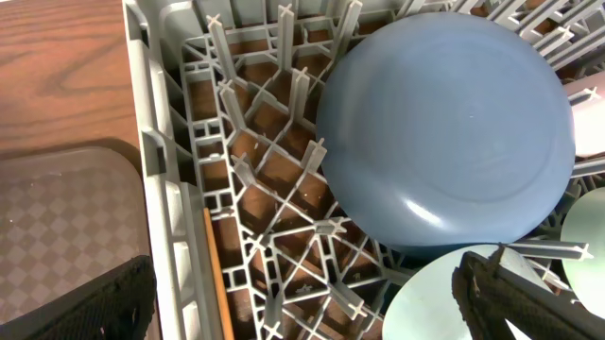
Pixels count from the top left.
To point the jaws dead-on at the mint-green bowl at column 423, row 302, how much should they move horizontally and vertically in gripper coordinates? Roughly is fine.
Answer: 0.08 m right and 0.08 m down
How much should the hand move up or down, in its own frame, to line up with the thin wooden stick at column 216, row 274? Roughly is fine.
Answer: 0.11 m down
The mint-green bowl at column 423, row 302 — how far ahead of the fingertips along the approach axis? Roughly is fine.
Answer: 0.07 m
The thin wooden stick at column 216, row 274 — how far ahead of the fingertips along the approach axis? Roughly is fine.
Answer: 0.12 m
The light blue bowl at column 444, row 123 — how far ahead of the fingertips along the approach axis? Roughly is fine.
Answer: 0.13 m
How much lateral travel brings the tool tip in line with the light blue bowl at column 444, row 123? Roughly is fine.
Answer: 0.10 m right
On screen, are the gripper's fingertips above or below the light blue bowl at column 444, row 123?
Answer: below
